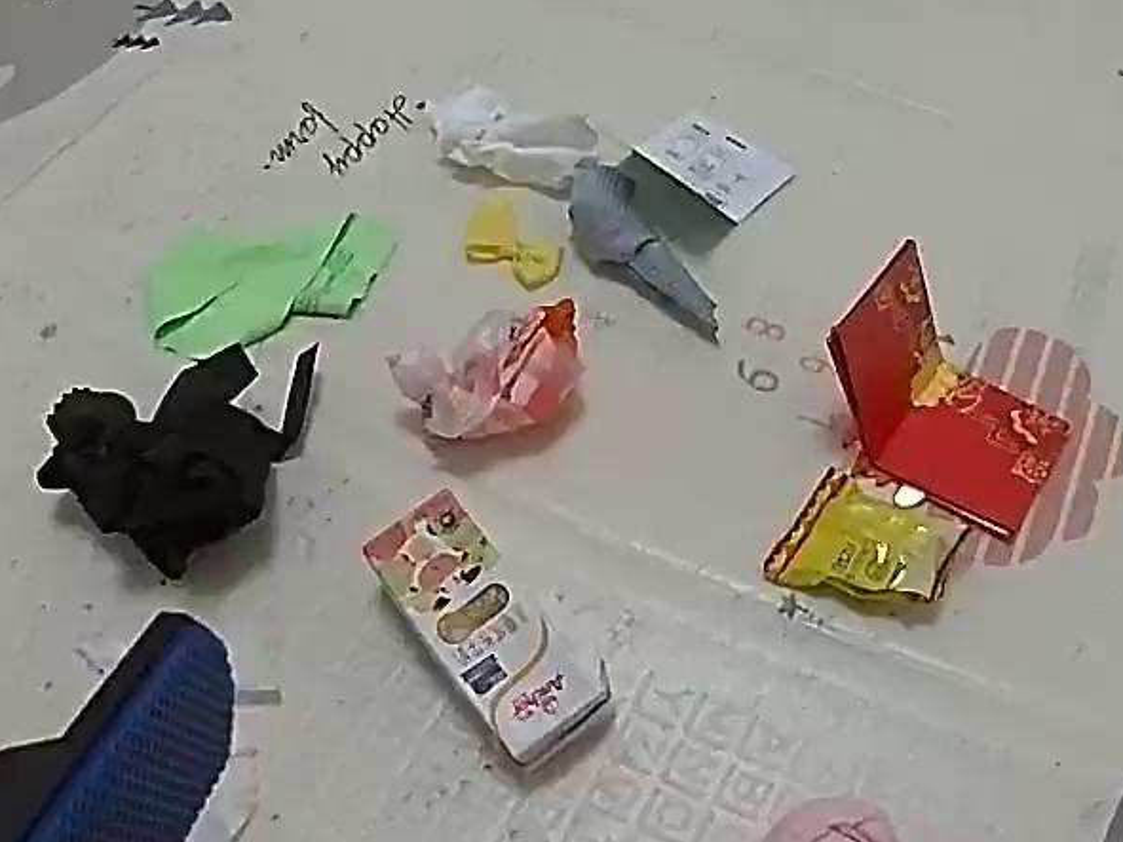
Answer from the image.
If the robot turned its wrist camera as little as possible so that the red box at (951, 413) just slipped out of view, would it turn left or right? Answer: left
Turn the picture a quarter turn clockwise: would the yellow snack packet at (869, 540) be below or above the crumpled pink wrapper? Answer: below
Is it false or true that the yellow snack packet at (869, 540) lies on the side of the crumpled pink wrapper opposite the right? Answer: false
